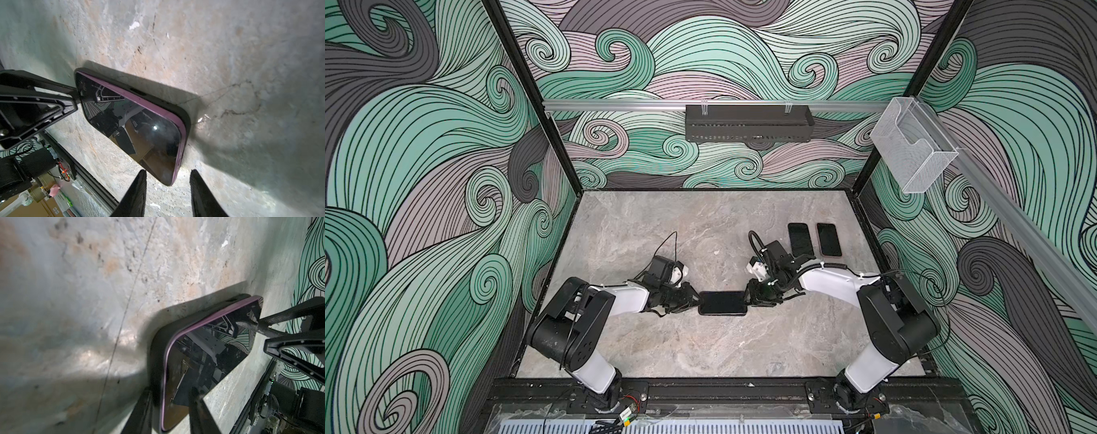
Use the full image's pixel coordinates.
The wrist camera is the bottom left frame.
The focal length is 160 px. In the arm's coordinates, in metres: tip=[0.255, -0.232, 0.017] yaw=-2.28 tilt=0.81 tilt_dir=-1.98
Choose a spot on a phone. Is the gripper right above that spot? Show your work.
Phone: at (206, 354)
Going straight down, the gripper lands at: (168, 395)
Offset right in the picture ≈ 0.036 m
Offset up in the picture ≈ 0.011 m
Picture right, in the arm's axes = (cos(yaw), sin(yaw)) = (cos(-2.28), sin(-2.28)) = (-0.651, -0.759)
Picture up, in the arm's axes = (-sin(yaw), cos(yaw)) = (0.759, -0.651)
Move = offset right × picture right + offset up × picture up = 0.036 × (-0.651, -0.759) + 0.011 × (0.759, -0.651) = (-0.015, -0.034) m
New position = tip + move = (0.255, -0.232) + (-0.015, -0.034) = (0.240, -0.266) m
Length of the move = √((-0.015)² + (-0.034)²) = 0.037 m
Lined up (within 0.02 m)? 0.037 ≥ 0.02, so no
